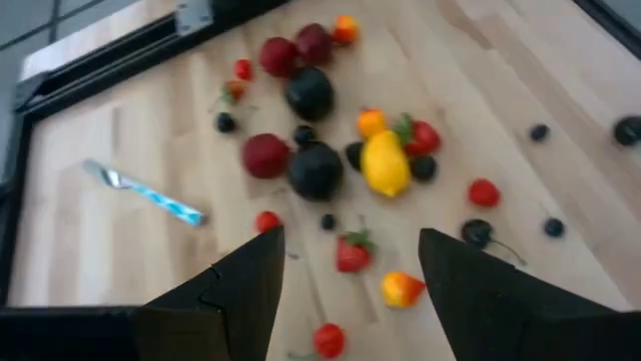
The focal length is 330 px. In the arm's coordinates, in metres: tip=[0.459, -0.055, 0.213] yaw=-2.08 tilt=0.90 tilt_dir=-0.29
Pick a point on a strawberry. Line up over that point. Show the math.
Strawberry: pixel (353, 250)
Where the gripper would land: (397, 317)
Error right in the picture ≈ -0.030 m
Error up in the picture ≈ 0.051 m
Picture right, in the arm's axes = (cos(yaw), sin(yaw)) = (cos(-2.08), sin(-2.08)) = (-0.487, -0.873)
Picture up, in the arm's axes = (-sin(yaw), cos(yaw)) = (0.873, -0.487)
Move = error right · picture right + error up · picture up = -0.030 · (-0.487, -0.873) + 0.051 · (0.873, -0.487) = (0.059, 0.001) m
New position = tip + move = (0.459, -0.055) + (0.059, 0.001) = (0.518, -0.054) m
Length of the move = √(0.059² + 0.001²) = 0.059 m
Already lined up (within 0.02 m)? 0.059 ≥ 0.02, so no
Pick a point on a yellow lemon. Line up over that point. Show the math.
Yellow lemon: pixel (386, 163)
Where the gripper would land: (397, 317)
Error right in the picture ≈ 0.007 m (as if seen from straight overhead; perspective puts the point's pixel left of the landing spot)
Error up in the picture ≈ 0.123 m
Picture right, in the arm's axes = (cos(yaw), sin(yaw)) = (cos(-2.08), sin(-2.08)) = (-0.487, -0.873)
Picture up, in the arm's axes = (-sin(yaw), cos(yaw)) = (0.873, -0.487)
Move = error right · picture right + error up · picture up = 0.007 · (-0.487, -0.873) + 0.123 · (0.873, -0.487) = (0.104, -0.066) m
New position = tip + move = (0.459, -0.055) + (0.104, -0.066) = (0.563, -0.121) m
Length of the move = √(0.104² + (-0.066)²) = 0.123 m
Already lined up (within 0.02 m)? 0.123 ≥ 0.02, so no
